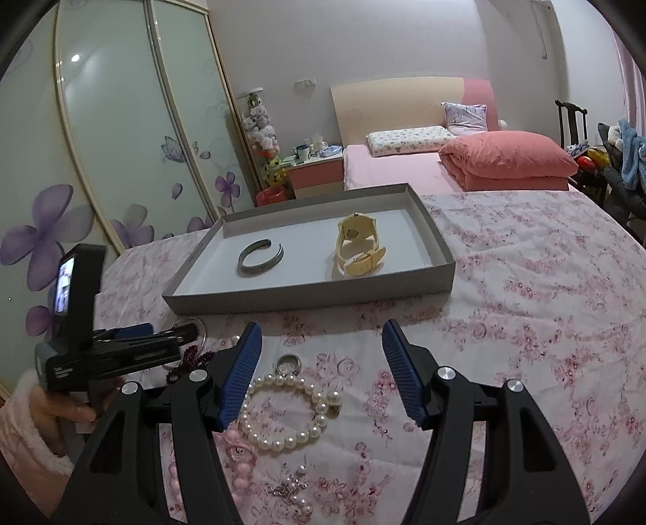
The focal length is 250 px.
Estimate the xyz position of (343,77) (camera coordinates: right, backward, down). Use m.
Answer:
(0.171, -1.651, -1.531)

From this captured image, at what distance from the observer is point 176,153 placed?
4.012ft

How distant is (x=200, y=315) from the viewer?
0.268 m

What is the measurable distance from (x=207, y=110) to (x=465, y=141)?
1.744 m

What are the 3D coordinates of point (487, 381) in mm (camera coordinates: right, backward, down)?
(120, -137, 87)

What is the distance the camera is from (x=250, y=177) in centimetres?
215.3

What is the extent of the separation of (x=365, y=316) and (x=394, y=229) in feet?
0.484

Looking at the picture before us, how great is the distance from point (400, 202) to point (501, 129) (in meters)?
2.224

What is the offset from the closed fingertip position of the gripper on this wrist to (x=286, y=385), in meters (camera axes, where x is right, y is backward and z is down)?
(-0.030, -0.050, 0.061)

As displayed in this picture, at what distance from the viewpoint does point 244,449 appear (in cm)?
13.1

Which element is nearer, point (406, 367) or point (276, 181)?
point (406, 367)

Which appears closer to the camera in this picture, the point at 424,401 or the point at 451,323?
the point at 424,401

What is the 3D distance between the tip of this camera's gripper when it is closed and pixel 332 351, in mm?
78

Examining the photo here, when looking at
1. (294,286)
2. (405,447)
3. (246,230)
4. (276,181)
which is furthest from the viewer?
(276,181)

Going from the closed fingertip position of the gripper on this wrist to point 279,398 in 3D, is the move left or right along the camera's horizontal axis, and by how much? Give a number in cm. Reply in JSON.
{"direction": "left", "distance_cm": 3.5}

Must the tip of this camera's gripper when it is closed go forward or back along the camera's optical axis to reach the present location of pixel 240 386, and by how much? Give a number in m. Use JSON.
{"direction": "back", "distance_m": 0.045}

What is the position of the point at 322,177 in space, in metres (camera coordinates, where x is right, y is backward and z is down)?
(-0.003, -1.872, -0.662)

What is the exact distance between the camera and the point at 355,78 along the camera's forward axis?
64.82 inches

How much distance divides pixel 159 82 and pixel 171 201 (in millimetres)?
798

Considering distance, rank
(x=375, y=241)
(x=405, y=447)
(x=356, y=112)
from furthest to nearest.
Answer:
(x=356, y=112)
(x=375, y=241)
(x=405, y=447)

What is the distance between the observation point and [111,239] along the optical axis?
0.748 metres

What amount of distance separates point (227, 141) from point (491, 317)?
6.967 ft

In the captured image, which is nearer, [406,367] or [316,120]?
[406,367]

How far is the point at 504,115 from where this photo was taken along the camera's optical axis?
155.0 cm

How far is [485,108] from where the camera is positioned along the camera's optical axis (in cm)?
149.8

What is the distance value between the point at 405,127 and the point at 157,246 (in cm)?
200.2

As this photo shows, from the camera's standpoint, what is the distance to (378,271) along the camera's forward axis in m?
0.261
